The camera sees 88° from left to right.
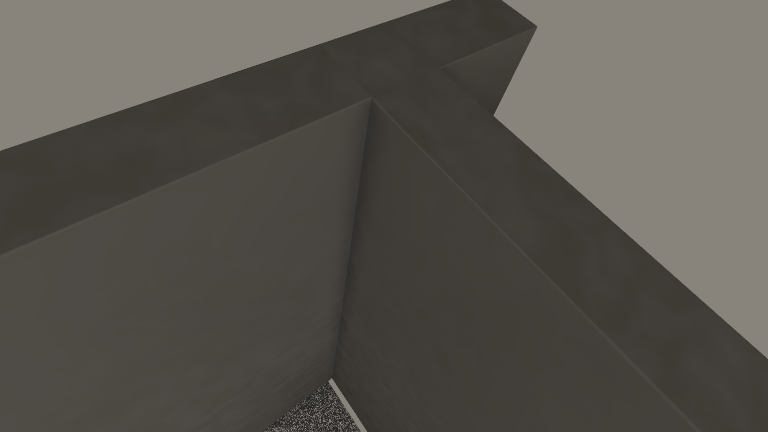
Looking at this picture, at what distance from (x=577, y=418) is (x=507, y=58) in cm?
44.0

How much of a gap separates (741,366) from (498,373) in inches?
9.04

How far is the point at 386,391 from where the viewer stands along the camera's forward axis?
1.006m

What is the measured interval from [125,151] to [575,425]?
49.1cm

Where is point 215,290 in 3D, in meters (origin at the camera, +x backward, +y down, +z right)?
(-0.503, 0.095, -0.214)

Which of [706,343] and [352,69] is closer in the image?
[706,343]

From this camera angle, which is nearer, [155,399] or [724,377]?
[724,377]

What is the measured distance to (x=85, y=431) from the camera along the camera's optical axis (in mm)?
567

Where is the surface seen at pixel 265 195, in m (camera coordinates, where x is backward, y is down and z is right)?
(-0.419, -0.022, -0.125)

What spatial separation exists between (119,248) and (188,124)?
0.405 ft

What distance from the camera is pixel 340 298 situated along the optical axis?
893mm

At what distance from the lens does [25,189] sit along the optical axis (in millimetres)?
304

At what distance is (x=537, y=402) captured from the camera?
434 millimetres

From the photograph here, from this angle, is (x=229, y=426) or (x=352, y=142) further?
(x=229, y=426)

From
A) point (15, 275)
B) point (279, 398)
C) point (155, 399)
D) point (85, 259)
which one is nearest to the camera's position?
point (15, 275)

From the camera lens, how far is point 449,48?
0.474 m

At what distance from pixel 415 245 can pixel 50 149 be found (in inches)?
14.36

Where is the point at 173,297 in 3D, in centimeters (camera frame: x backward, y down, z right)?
(-45.3, 9.3, -24.1)

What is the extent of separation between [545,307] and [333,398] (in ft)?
5.185

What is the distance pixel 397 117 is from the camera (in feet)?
1.313

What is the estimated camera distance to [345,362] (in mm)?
1285

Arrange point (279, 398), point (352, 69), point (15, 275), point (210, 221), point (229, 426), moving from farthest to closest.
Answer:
point (279, 398), point (229, 426), point (352, 69), point (210, 221), point (15, 275)

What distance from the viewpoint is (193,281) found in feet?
1.492
